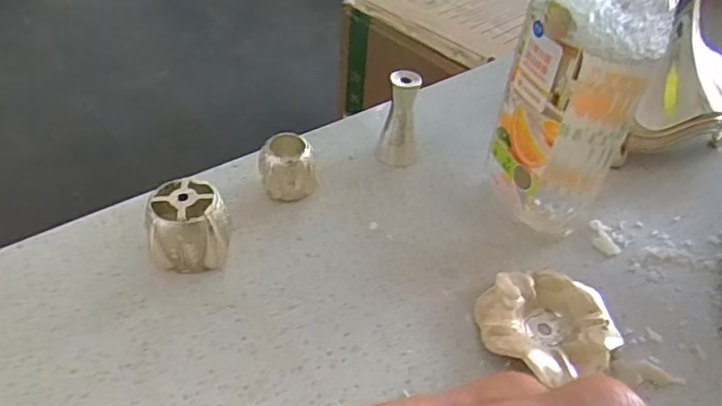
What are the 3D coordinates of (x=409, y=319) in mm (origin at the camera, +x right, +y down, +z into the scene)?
(24, 57, 283)

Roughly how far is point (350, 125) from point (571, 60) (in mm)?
172

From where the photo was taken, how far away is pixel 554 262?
1.047 feet

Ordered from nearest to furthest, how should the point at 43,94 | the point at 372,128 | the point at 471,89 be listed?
the point at 372,128, the point at 471,89, the point at 43,94

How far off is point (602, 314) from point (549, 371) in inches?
1.95

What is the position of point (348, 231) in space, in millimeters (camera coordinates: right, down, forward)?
(-7, 16, 325)

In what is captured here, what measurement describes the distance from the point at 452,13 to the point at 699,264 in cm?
81.9

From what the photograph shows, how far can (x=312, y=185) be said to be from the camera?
13.21 inches

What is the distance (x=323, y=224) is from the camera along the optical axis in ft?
1.07

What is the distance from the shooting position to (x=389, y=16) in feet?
3.46

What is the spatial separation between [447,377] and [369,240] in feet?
0.29

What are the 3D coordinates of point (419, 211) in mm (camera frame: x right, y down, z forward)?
(35, 5, 343)

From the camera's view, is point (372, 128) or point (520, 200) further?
point (372, 128)

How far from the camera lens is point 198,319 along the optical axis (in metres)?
0.28

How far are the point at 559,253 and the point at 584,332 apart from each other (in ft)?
0.19

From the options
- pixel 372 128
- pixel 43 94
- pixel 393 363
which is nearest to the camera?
pixel 393 363

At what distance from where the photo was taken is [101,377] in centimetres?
25.3

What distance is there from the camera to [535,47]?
0.28 m

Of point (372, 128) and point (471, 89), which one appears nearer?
point (372, 128)

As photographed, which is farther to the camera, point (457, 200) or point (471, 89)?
point (471, 89)

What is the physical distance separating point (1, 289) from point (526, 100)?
0.905 feet

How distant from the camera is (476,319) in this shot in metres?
0.28

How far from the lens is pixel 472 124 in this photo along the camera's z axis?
0.41 metres
